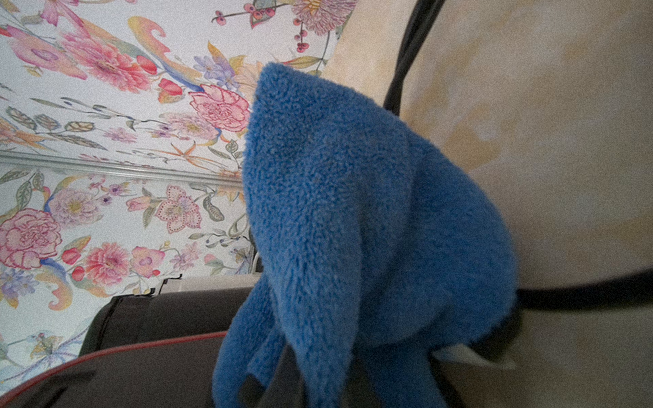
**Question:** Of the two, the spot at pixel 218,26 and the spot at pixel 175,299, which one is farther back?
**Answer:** It would be the spot at pixel 218,26.

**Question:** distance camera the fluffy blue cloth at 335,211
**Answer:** Looks like 68 mm.

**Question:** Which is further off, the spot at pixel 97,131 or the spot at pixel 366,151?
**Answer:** Probably the spot at pixel 97,131.

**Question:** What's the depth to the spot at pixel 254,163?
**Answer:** Somewhere near 76 mm.

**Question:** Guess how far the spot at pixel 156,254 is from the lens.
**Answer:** That's 786 mm.

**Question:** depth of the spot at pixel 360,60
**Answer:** Roughly 232 mm.

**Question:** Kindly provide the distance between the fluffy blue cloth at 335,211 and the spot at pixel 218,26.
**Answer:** That's roughly 369 mm.

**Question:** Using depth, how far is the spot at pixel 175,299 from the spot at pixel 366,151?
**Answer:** I get 287 mm.

